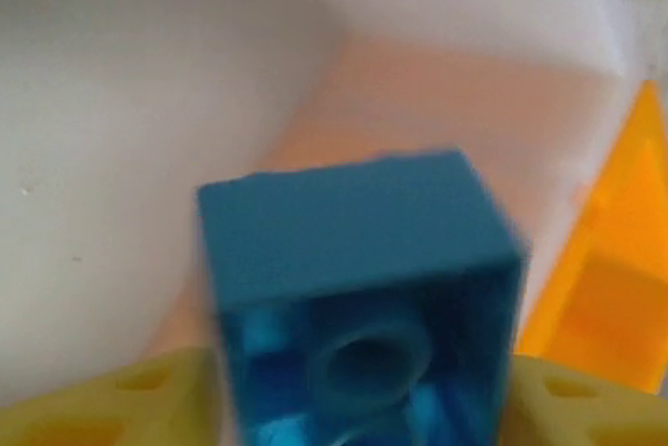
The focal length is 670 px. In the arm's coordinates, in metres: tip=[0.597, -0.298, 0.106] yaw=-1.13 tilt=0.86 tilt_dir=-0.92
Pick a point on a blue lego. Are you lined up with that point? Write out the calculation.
Blue lego: at (369, 278)
Going straight down, the gripper lands at: (358, 384)
Gap right in the picture ≈ -0.014 m
Gap up in the picture ≈ 0.027 m
Picture right, in the arm's axes = (cos(yaw), sin(yaw)) = (cos(-1.13), sin(-1.13)) = (0.427, -0.904)
Picture up, in the arm's axes = (-sin(yaw), cos(yaw)) = (0.904, 0.427)
Move = gap right · picture right + gap up · picture up = -0.014 · (0.427, -0.904) + 0.027 · (0.904, 0.427) = (0.018, 0.024) m
Target = tip + move = (0.597, -0.298) + (0.018, 0.024) = (0.615, -0.274) m
Length of the move = √(0.018² + 0.024²) = 0.030 m
Lined up (within 0.02 m)? 0.030 ≥ 0.02, so no
